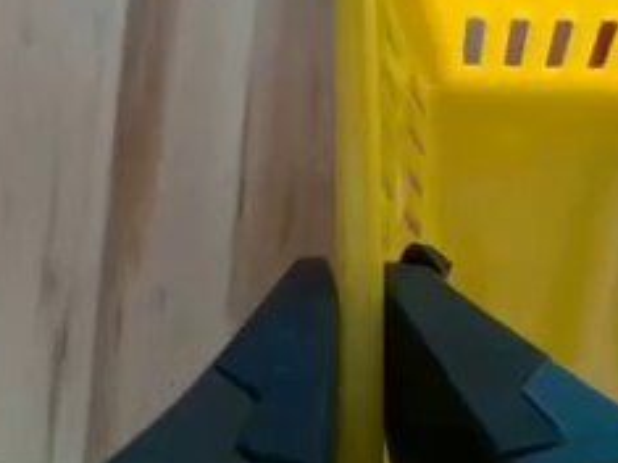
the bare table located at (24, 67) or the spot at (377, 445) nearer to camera spot at (377, 445)
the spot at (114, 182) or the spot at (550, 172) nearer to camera spot at (550, 172)
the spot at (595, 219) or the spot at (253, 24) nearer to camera spot at (595, 219)
